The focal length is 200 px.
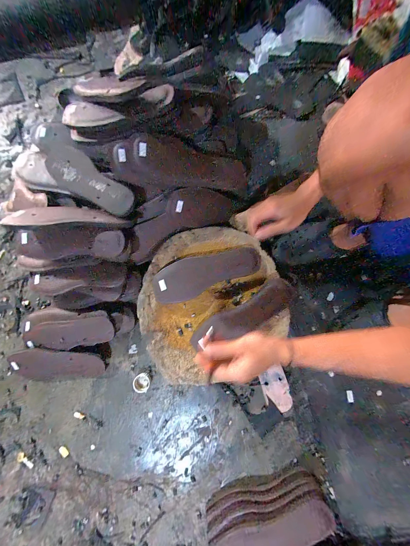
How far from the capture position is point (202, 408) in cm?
49.4

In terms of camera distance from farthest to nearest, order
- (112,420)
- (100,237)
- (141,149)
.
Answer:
(112,420) > (100,237) > (141,149)

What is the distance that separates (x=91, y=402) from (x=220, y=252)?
51.4 cm

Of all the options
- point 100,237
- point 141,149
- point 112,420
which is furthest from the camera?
point 112,420

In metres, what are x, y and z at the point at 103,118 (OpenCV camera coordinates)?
(-0.208, -0.317, 0.405)

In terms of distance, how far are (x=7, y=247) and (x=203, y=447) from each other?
818mm

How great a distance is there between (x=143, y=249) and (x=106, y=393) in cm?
38.8

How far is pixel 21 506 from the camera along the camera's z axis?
1.623 ft

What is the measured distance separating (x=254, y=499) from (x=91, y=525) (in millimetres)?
396

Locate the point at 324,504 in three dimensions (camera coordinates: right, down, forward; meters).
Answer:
(0.252, 0.490, 0.417)

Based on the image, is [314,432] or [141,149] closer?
[141,149]

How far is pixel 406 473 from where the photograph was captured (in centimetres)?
42.9

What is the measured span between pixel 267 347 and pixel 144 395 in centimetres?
37.2

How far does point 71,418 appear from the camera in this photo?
50.9 cm

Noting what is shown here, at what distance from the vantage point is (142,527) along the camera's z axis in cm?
46.2

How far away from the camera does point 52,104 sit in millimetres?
697

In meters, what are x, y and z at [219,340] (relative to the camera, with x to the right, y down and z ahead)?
(0.026, 0.119, 0.345)

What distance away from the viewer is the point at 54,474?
0.496m

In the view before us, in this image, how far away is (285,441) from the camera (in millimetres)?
468

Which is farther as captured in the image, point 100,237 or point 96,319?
point 96,319

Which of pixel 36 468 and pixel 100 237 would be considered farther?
pixel 36 468

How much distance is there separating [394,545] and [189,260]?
751 mm

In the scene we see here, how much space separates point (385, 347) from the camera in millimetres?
277
